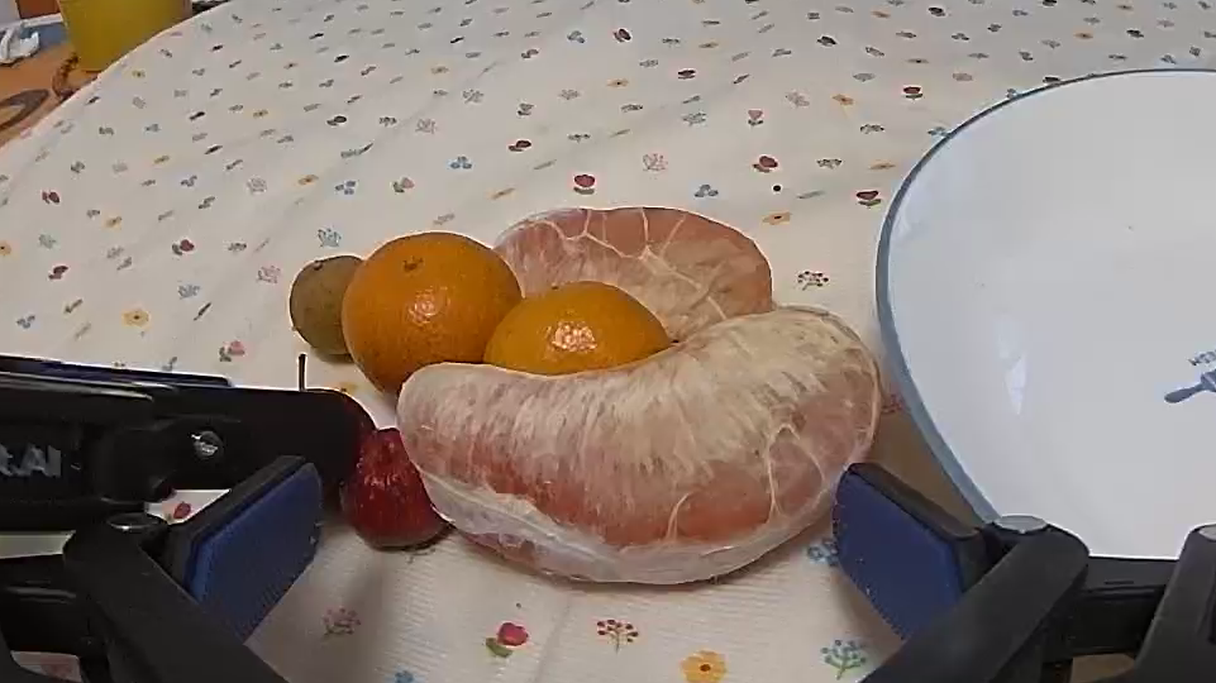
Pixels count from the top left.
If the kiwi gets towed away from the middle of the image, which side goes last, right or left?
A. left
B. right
B
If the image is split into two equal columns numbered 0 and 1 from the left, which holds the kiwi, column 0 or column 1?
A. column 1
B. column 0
B
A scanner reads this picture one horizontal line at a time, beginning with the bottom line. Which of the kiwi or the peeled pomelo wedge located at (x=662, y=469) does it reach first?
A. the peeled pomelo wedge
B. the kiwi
A
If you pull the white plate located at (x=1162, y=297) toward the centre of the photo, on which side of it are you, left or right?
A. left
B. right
A
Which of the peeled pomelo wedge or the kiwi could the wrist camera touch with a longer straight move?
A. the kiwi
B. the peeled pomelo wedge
A
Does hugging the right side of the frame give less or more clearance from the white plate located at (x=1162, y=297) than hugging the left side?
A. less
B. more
A
